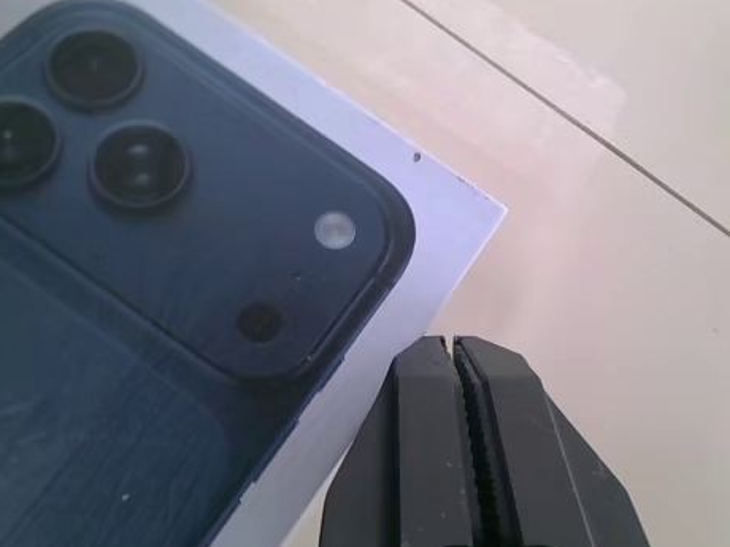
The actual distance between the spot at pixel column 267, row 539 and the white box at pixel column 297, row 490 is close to 0.8 cm.
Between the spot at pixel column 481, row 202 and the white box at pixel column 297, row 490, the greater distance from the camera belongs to the spot at pixel column 481, row 202.
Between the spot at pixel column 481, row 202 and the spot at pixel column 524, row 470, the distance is 6.1 cm.
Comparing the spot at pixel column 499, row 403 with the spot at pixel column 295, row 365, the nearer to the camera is the spot at pixel column 499, row 403.
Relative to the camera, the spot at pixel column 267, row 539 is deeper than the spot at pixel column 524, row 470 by 2.2 cm.
